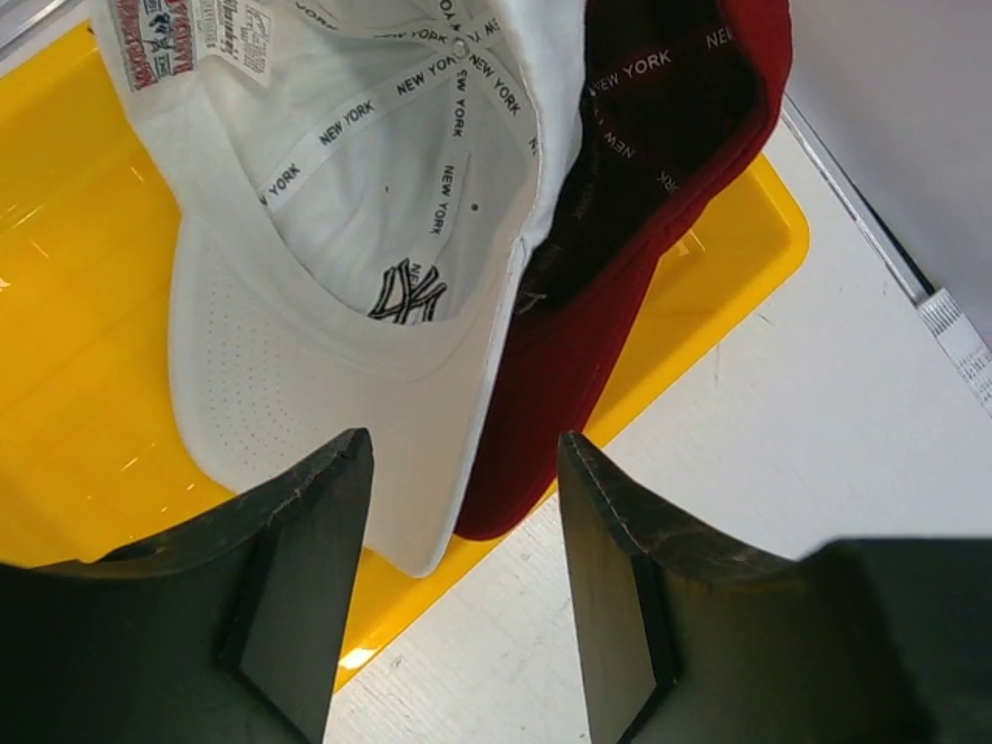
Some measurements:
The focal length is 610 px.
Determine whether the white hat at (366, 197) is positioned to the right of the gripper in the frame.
No
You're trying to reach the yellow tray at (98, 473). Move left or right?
Left
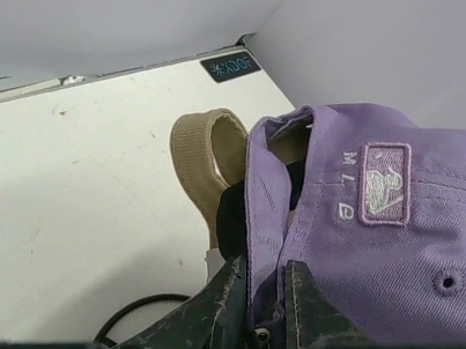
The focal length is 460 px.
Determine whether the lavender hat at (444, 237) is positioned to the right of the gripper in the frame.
Yes
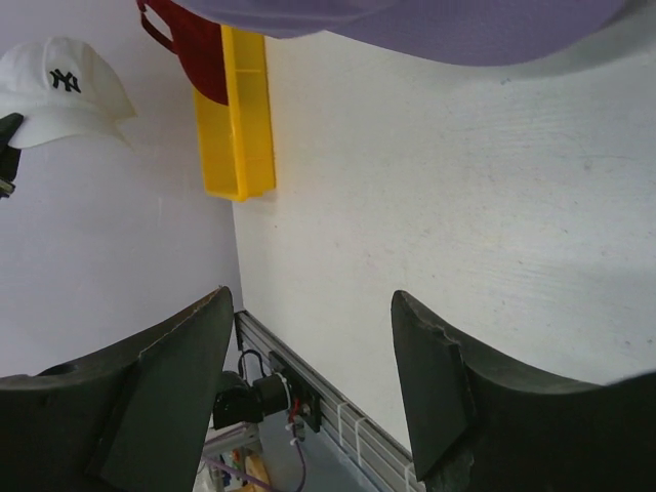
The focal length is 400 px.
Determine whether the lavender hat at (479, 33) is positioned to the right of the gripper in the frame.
Yes
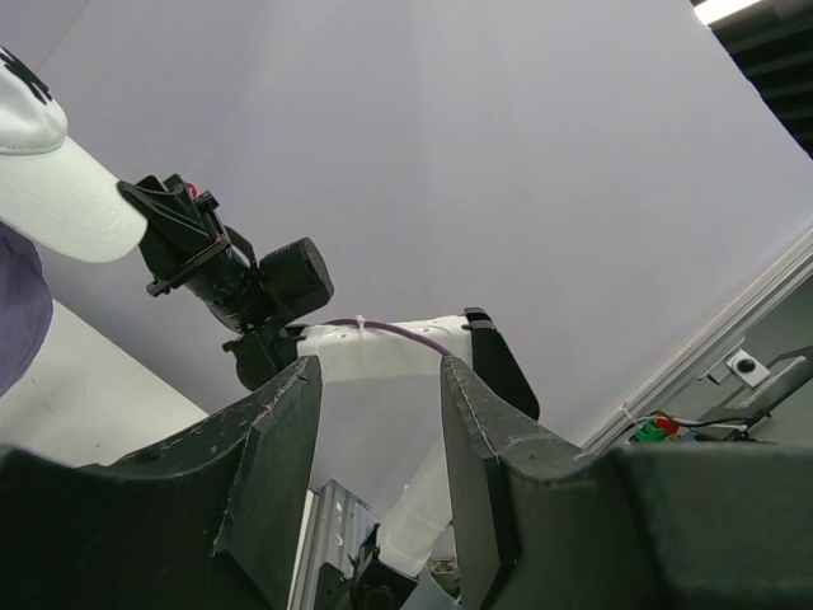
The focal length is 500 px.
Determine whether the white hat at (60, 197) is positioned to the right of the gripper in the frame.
No
